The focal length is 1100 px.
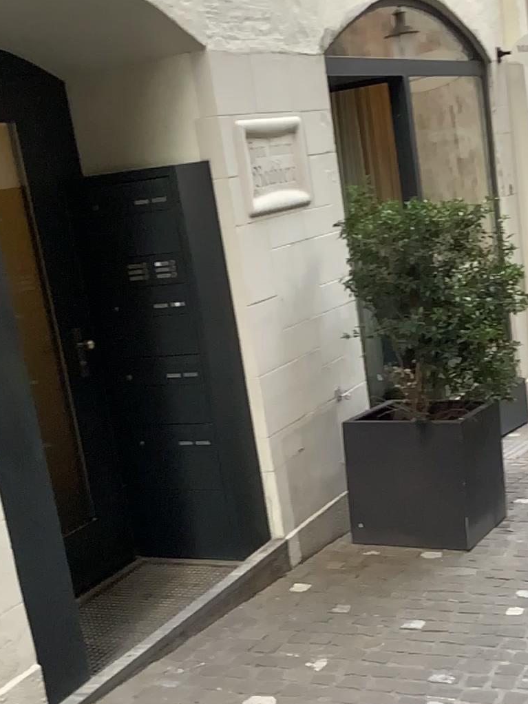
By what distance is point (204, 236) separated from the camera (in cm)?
463

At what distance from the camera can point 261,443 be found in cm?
482

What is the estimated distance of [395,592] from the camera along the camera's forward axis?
14.6ft

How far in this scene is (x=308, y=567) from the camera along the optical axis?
4.88 m

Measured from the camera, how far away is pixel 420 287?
16.0 ft

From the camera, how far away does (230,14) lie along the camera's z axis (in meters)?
4.74

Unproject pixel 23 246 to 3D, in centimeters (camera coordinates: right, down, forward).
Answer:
(-99, -43, 465)

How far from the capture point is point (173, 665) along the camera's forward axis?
3932mm

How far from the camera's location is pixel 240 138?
482 cm

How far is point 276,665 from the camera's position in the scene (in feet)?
12.6

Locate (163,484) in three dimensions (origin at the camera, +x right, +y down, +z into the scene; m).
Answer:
(-0.44, 0.58, 4.86)
